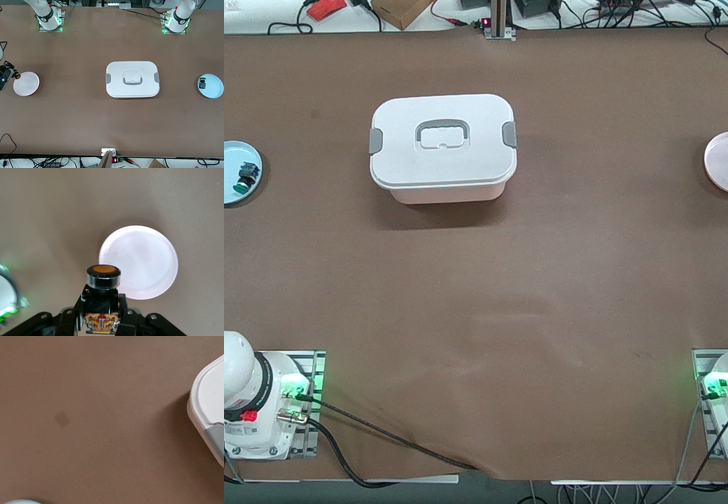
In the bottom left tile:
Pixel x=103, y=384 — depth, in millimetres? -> 711 mm
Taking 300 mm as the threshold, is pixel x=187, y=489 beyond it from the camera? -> Yes
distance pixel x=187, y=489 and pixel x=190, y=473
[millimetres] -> 35 mm
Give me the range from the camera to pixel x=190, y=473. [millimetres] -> 698 mm
